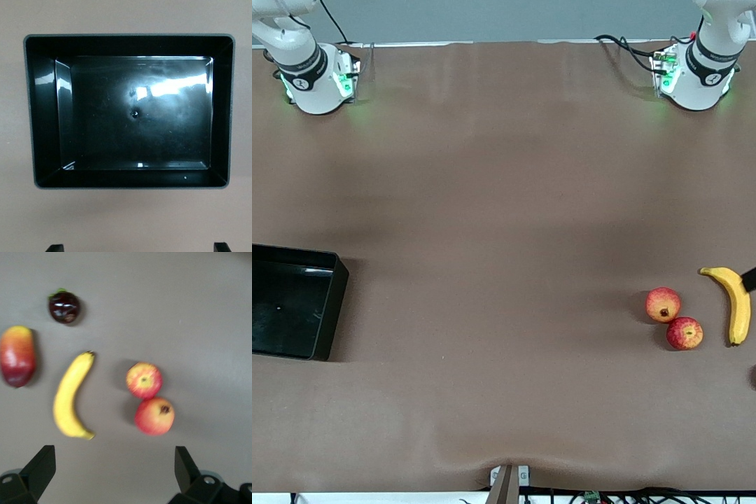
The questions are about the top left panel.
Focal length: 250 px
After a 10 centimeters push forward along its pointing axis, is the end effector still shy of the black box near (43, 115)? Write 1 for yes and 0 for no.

1

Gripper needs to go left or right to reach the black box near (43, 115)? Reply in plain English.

Relative to my fingers, the black box near (43, 115) is on my left.

